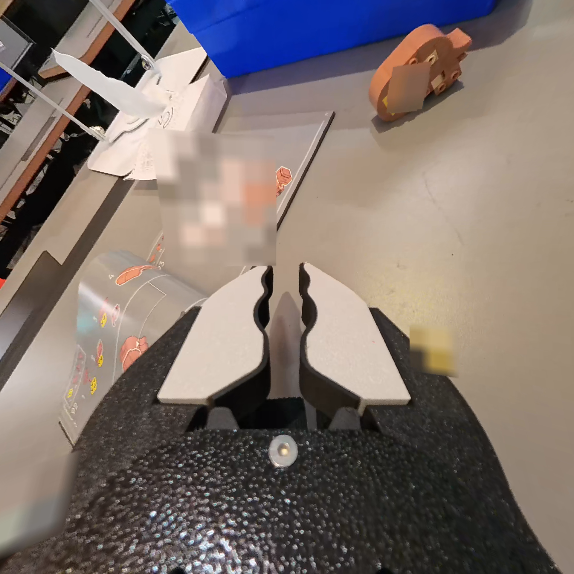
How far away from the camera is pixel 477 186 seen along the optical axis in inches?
5.37

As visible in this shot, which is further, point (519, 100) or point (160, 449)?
point (519, 100)

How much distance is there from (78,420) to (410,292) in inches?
10.90

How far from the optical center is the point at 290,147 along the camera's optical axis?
8.19 inches

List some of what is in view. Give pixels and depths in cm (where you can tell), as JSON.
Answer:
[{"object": "white paper bag", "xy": [178, 104], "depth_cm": 26.0}, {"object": "grey bench", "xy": [435, 217], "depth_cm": 14.1}, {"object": "open instruction booklet", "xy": [304, 149], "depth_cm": 20.0}, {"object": "rounded brown brick model", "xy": [416, 68]}]

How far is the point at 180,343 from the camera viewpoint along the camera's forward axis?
78 mm

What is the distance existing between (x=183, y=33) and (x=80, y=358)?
1.768 ft

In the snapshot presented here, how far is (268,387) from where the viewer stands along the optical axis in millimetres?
77

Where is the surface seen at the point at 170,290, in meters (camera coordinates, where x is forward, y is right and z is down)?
(0.165, -0.080, 0.002)

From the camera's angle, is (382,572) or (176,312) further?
(176,312)

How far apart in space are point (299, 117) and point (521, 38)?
152 millimetres

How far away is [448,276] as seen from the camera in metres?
0.13

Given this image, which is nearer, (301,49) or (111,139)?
(301,49)

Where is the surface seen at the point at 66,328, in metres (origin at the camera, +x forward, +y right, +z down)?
(0.267, -0.245, 0.046)

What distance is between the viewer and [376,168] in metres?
0.17

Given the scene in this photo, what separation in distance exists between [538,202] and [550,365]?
80mm

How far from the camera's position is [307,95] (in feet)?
0.74

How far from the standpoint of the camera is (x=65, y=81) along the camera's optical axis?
4.222ft
